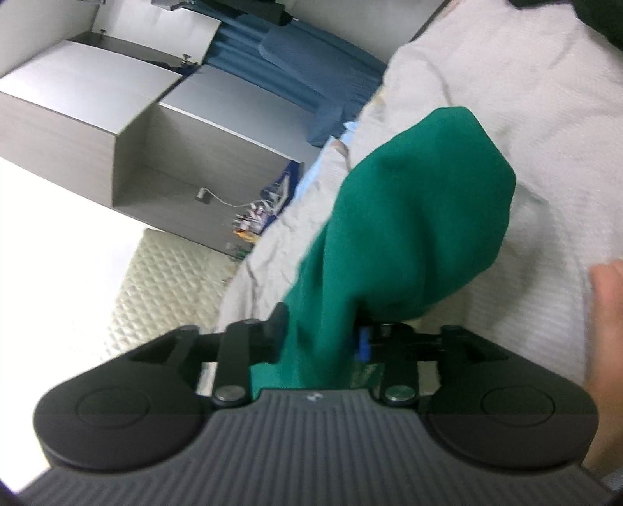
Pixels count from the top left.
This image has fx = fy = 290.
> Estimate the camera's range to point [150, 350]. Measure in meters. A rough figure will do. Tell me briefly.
The range from the camera to point [150, 350] is 0.07 meters.
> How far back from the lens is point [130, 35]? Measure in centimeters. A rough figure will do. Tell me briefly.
From the lens, point [130, 35] is about 135 centimeters away.
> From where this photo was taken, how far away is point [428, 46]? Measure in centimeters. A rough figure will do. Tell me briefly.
The camera is separated from point [428, 46] by 41 centimeters.
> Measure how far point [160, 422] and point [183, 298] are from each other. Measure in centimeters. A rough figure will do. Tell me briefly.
A string stretched from point [160, 422] to point [183, 298] would measure 123 centimeters.
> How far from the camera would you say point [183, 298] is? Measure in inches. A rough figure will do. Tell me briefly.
Looking through the camera, point [183, 298] is about 45 inches away.
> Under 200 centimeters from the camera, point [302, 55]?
yes
